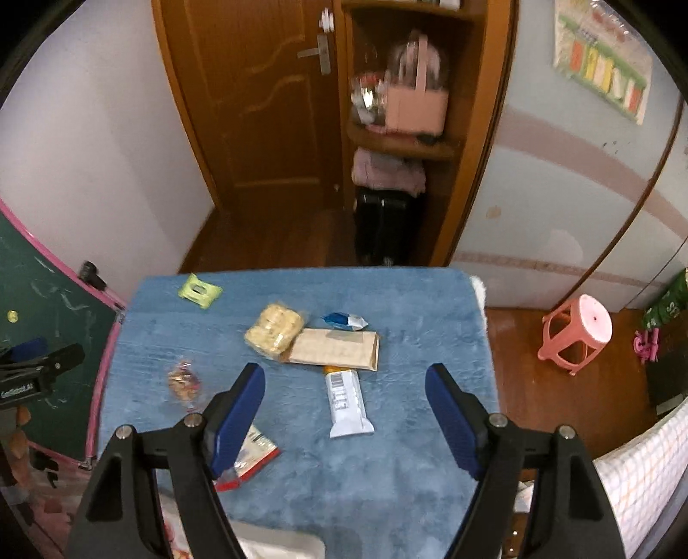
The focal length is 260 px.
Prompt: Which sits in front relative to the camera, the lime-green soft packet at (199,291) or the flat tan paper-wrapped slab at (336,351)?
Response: The flat tan paper-wrapped slab

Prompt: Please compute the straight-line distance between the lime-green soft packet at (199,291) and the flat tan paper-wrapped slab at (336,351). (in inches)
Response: 10.6 inches

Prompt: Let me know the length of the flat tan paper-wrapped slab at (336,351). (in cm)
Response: 11.8 centimetres

